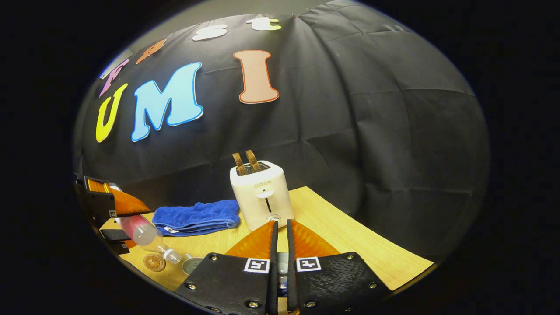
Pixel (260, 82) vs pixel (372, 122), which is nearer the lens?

pixel (372, 122)

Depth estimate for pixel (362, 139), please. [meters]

0.425

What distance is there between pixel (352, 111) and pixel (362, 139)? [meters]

0.122

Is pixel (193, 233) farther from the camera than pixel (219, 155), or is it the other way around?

pixel (219, 155)

